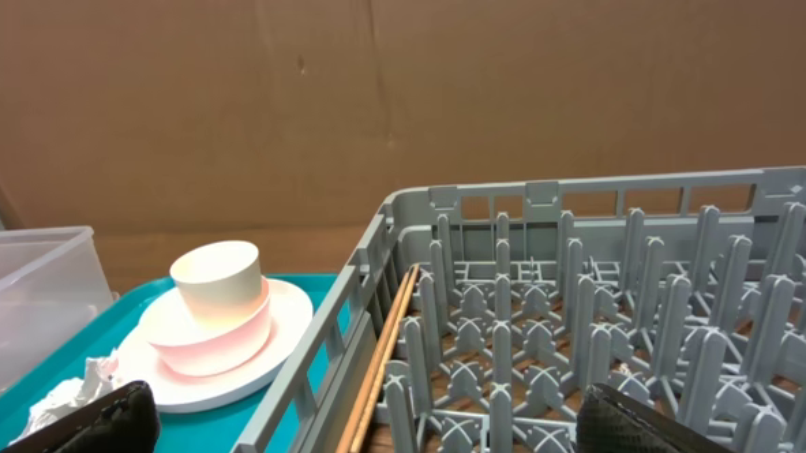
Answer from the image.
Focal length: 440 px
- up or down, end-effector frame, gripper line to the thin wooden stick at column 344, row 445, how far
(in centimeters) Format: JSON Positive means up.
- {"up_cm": -15.6}
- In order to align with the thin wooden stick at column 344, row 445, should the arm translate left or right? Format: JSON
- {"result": "left"}
